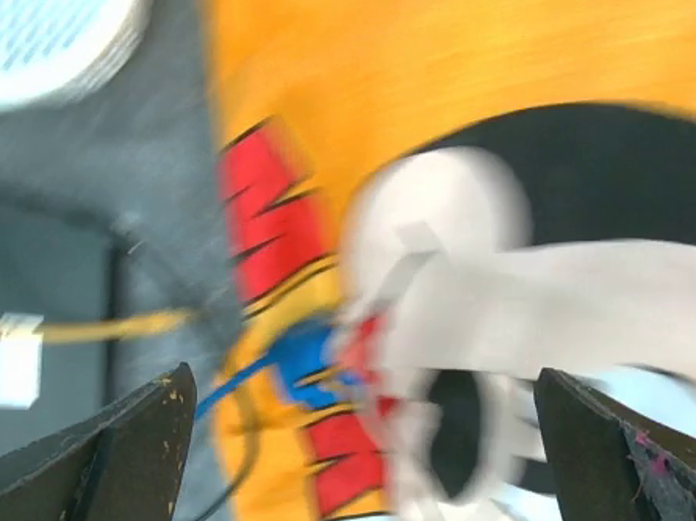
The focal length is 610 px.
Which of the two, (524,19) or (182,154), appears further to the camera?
(182,154)

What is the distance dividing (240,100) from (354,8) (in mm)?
87

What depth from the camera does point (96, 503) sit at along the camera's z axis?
9.6 centimetres

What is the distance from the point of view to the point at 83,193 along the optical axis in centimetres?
36.6

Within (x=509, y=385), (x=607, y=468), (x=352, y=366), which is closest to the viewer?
(x=607, y=468)

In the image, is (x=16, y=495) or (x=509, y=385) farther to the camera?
(x=509, y=385)

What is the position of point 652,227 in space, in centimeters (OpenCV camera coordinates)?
(10.6, -1.1, 20.9)

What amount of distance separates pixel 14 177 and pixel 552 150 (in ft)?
0.997

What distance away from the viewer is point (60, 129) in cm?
36.5

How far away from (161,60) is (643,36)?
265 mm

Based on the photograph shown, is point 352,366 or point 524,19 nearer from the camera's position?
point 524,19

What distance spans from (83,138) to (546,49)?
0.267 meters

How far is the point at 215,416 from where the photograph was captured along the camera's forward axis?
0.364m

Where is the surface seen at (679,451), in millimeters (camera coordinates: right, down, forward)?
(51, 29, 89)

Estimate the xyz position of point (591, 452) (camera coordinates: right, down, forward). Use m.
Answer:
(0.046, 0.036, 0.110)

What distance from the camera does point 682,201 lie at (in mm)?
207

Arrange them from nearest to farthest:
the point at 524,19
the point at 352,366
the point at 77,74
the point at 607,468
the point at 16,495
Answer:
the point at 16,495
the point at 607,468
the point at 524,19
the point at 77,74
the point at 352,366

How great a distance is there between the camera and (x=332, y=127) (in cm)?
27.8

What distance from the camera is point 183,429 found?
0.140m

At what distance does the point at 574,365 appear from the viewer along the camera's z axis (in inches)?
8.95

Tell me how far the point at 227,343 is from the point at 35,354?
105mm

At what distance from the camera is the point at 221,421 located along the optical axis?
363mm

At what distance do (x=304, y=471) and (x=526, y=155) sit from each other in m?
0.228
